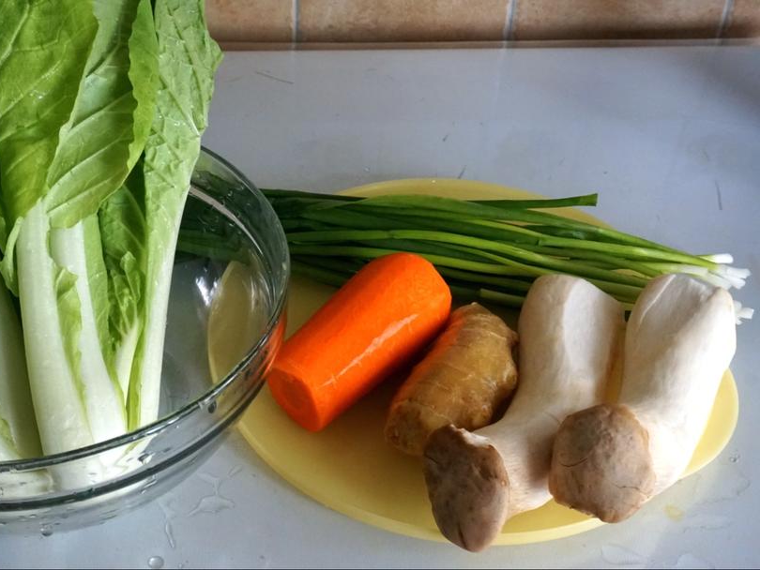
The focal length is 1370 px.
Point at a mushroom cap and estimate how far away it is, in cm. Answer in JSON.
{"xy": [466, 487], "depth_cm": 52.8}
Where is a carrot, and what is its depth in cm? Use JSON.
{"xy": [358, 338], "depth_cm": 60.9}
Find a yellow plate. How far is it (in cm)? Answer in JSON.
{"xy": [358, 434], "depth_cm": 60.4}
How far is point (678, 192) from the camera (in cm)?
73.4
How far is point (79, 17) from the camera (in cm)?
52.1
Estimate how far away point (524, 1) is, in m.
0.849
